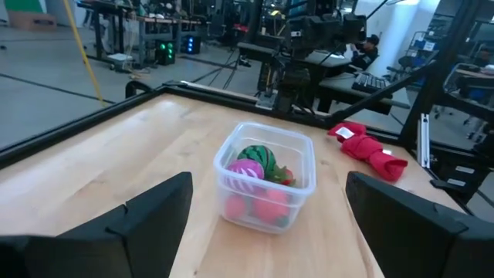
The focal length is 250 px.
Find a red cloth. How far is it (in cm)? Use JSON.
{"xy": [360, 146], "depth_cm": 56.3}
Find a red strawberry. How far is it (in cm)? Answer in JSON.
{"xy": [235, 205], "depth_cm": 30.3}
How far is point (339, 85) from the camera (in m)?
1.047
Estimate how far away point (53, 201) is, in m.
0.300
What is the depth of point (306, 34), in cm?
50.1
